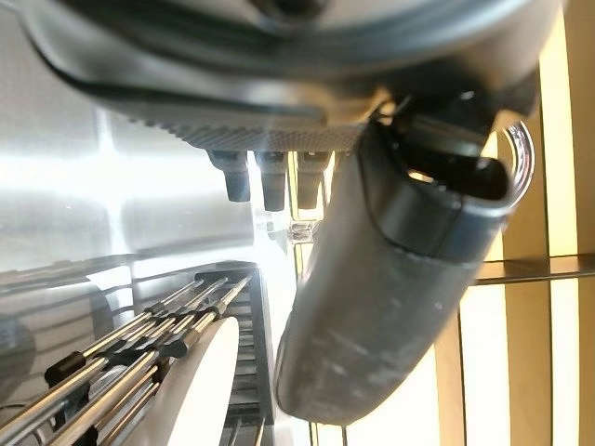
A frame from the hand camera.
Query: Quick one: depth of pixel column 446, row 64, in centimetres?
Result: 4.5
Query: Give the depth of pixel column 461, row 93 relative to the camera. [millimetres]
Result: 48
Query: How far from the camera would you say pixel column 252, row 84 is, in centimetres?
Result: 4.8
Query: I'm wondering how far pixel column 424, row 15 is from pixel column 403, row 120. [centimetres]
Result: 1.6
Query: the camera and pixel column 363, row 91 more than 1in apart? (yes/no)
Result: yes
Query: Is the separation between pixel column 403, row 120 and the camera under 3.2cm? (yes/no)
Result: no
